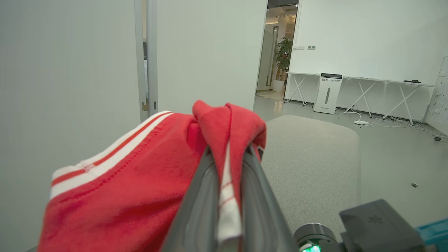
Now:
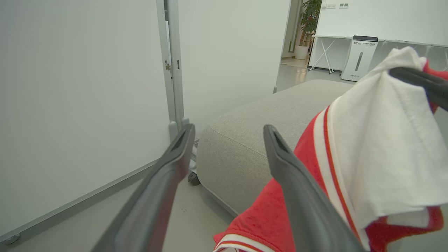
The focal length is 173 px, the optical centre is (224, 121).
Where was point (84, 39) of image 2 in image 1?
[63, 86]
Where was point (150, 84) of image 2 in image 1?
[126, 124]
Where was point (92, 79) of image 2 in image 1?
[66, 122]
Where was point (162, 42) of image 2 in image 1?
[140, 86]
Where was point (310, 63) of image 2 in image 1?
[286, 96]
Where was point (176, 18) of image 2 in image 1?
[154, 65]
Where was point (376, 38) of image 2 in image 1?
[340, 75]
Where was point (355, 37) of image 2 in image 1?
[322, 74]
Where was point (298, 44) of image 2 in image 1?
[274, 78]
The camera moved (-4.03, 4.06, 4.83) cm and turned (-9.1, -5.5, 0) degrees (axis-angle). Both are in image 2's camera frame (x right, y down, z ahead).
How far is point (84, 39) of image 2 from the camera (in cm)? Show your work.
In image 1: (63, 86)
Lens distortion: too large to triangulate
Estimated depth ~ 44.1 cm
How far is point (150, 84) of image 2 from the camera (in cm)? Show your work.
In image 1: (126, 124)
Lens distortion: small
With the camera's turn undone = (126, 124) rotated by (9.1, 5.5, 0) degrees = (146, 97)
Disparity in y = 97 - 84 = 13 px
Pixels from centre = 97 - 121 = -24 px
Depth = (focal length * move down - pixels from centre * move ahead) / disparity = (173 * 4.06 - (-24) * 4.83) / 13 = (702.38 - (-115.92)) / 13 = 818.3 / 13 = 62.9 cm
